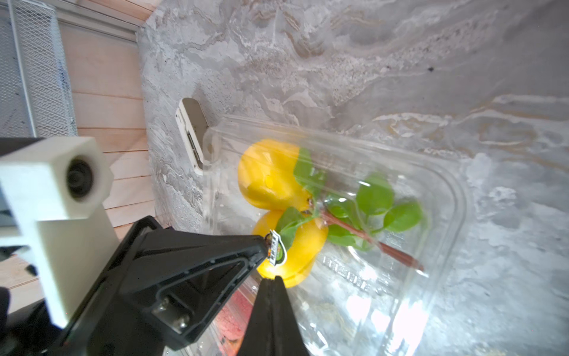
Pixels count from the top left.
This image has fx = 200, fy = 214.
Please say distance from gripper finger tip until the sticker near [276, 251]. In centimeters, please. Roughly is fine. ~3 cm
